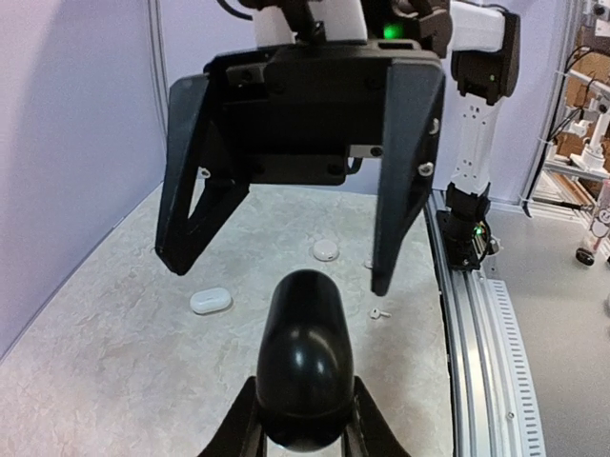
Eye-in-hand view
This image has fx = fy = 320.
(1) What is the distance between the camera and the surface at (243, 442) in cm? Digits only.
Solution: 6.2
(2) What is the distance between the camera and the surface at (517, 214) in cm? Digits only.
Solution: 73.7
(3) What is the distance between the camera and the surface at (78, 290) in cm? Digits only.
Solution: 51.1
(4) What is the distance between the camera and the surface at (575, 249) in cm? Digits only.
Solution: 61.1
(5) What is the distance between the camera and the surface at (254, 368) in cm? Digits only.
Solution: 41.5
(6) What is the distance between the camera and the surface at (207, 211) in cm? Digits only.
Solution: 13.5
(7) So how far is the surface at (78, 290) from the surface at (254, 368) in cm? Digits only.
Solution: 38.2
